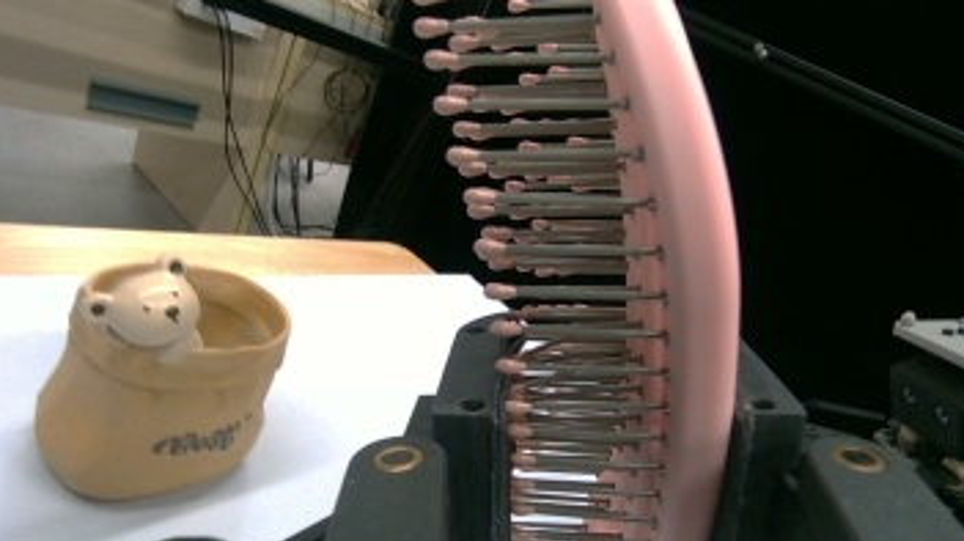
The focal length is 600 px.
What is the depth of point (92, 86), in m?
1.187
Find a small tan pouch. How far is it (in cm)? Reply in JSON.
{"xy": [149, 413], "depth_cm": 22.2}
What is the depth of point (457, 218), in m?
1.500
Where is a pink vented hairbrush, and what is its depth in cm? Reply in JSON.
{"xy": [611, 473], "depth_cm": 9.0}
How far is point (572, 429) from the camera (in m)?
0.087
